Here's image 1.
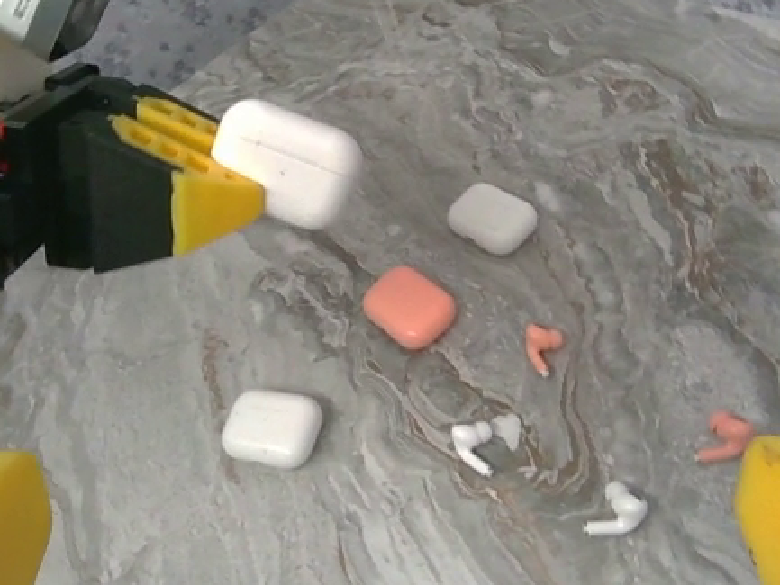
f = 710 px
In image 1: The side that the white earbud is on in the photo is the right.
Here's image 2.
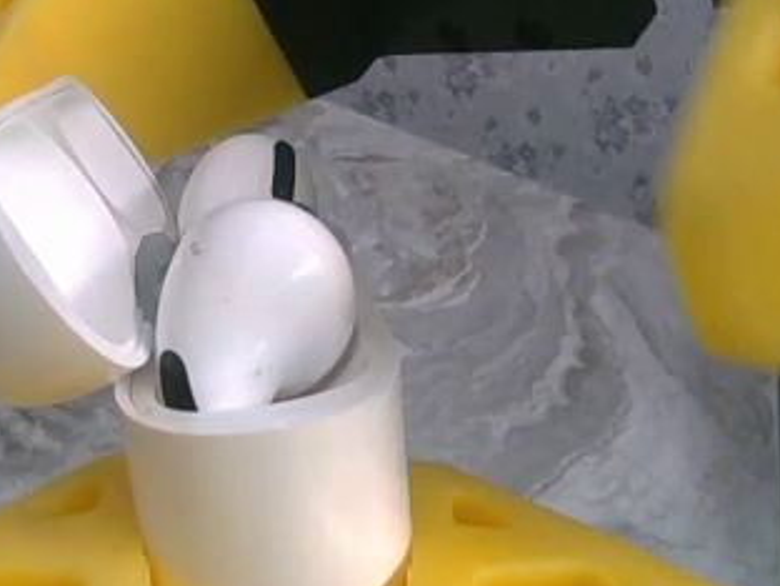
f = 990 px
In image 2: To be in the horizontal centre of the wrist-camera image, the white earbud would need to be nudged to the right.
